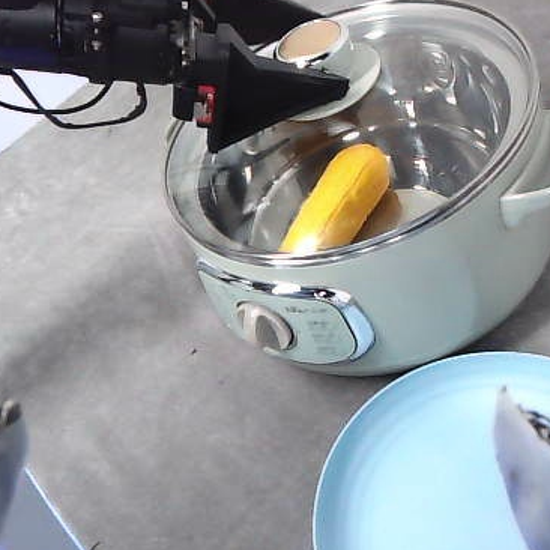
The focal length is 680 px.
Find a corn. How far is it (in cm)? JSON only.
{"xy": [355, 179], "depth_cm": 46.4}
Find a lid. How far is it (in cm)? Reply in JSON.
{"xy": [450, 105], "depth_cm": 47.3}
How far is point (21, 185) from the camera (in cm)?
79.6
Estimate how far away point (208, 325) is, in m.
0.552
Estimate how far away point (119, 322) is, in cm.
59.2
